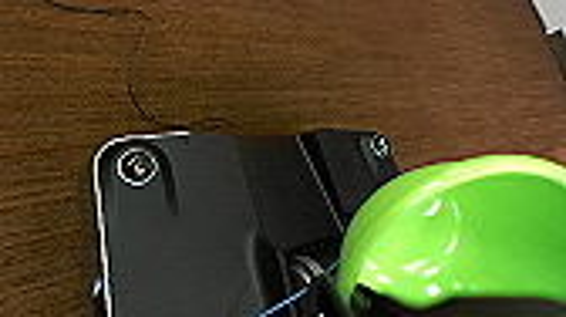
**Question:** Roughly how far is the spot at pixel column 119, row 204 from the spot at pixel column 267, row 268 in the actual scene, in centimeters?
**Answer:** 23 centimeters

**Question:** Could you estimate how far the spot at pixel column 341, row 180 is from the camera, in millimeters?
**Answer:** 649 millimeters

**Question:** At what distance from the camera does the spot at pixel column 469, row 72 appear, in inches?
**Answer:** 50 inches

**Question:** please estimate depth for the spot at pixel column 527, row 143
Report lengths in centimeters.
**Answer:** 130 centimeters

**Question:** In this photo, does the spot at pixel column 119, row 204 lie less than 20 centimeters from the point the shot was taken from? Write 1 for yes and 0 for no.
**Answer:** 0

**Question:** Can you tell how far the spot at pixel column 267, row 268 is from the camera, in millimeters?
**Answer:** 460 millimeters

